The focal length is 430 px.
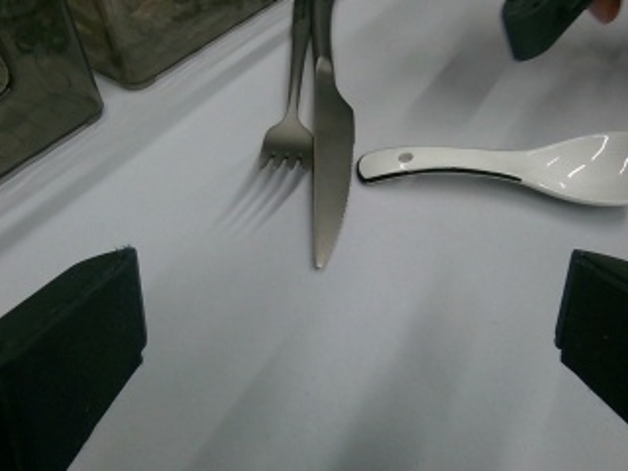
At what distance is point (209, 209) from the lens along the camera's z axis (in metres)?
0.172

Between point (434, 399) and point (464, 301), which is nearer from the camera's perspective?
point (434, 399)

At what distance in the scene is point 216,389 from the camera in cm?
13.0

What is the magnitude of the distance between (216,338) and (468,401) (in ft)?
0.271

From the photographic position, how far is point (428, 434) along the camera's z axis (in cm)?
12.7

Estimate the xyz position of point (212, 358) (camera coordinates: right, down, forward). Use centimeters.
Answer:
(-3.2, 3.9, 13.6)

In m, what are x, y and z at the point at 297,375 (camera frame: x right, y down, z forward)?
(-0.005, 0.044, 0.134)

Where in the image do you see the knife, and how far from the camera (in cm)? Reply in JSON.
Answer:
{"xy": [332, 148], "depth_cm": 19.4}

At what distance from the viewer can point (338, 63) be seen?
0.785ft

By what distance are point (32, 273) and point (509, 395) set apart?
0.549 feet

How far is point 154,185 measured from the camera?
17.8 centimetres

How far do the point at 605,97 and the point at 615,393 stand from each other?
0.233 m

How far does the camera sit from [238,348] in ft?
0.454

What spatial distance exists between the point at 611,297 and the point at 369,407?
0.083 meters

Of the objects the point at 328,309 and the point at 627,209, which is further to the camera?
the point at 627,209

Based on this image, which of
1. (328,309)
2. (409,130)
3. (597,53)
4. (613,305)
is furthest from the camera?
(597,53)

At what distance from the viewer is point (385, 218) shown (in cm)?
17.5

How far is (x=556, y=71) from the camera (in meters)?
0.251
